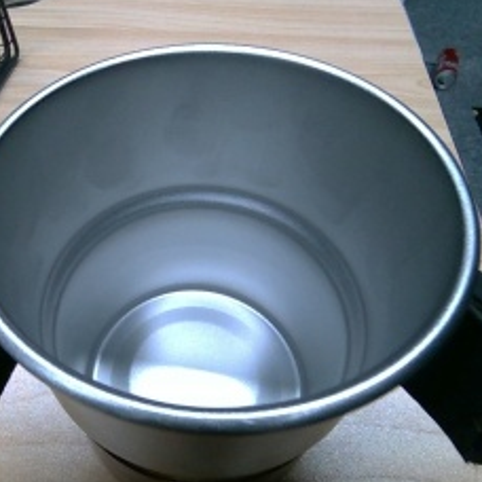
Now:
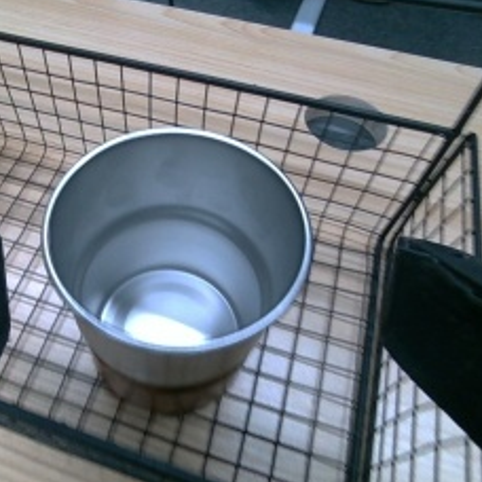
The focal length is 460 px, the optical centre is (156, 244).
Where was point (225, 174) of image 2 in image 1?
moved
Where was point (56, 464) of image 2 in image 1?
out of view
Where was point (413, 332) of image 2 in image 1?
on the gripper
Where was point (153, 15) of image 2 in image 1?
out of view
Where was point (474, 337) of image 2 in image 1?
on the gripper
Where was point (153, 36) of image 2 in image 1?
out of view
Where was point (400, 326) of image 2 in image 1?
on the gripper
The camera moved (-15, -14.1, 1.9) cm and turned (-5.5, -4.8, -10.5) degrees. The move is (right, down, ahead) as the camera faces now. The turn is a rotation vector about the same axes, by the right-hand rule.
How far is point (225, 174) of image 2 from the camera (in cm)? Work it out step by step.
In image 1: it moved, so can't triangulate
Depth by eye ≈ 16.6 cm
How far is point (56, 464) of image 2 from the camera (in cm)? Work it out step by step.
In image 1: out of view, so can't triangulate
Depth by eye ≈ 17.8 cm
